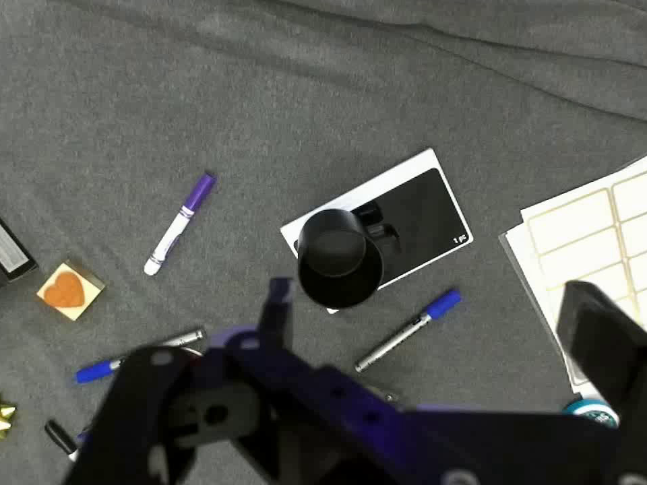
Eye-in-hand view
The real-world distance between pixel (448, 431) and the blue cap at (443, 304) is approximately 53.4 cm.
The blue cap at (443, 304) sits 60.7 cm from the camera.
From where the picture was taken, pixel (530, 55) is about 53.1 cm away.
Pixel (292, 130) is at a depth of 55.2 cm.
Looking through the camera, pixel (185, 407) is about 10.6 cm away.
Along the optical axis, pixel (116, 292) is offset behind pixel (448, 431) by 50.7 cm.
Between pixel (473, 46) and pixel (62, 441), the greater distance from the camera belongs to pixel (62, 441).
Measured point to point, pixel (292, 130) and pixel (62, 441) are 49.6 cm apart.
